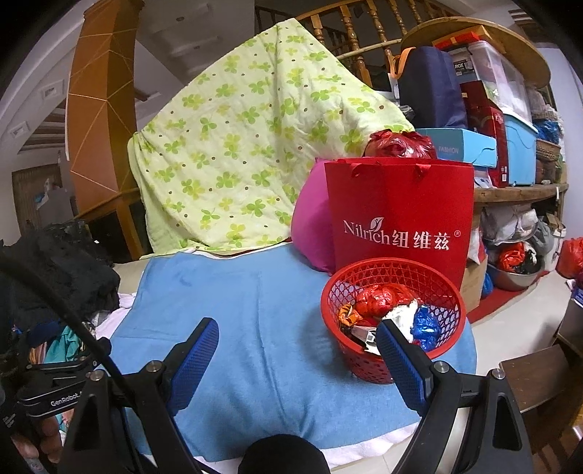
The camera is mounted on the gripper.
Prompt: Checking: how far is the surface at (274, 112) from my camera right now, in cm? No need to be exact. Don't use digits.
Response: one hundred four centimetres

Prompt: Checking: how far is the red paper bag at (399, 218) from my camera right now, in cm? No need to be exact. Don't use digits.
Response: forty centimetres

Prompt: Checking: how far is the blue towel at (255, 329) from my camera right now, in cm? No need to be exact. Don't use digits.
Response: fifty centimetres

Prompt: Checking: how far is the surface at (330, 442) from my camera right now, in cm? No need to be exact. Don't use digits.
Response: twenty-eight centimetres

